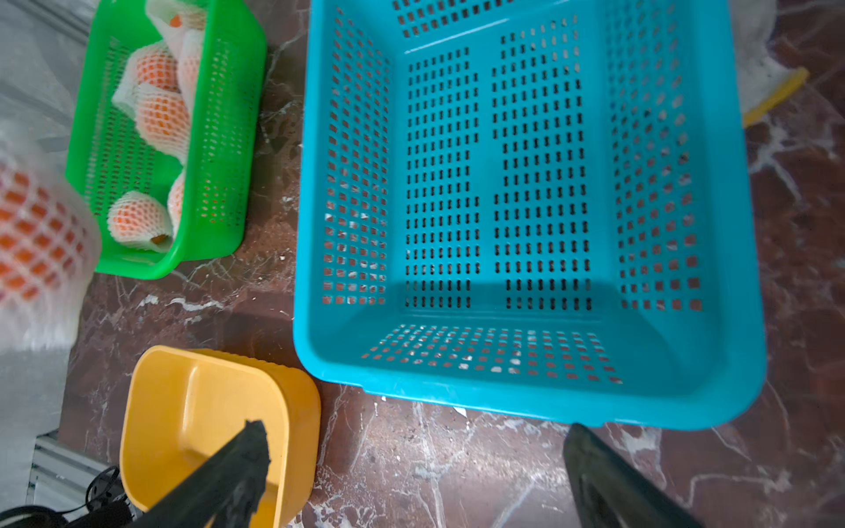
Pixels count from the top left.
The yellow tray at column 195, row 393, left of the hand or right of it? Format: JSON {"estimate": "left"}
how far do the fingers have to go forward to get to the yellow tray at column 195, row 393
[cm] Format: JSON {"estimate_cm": 21.9}
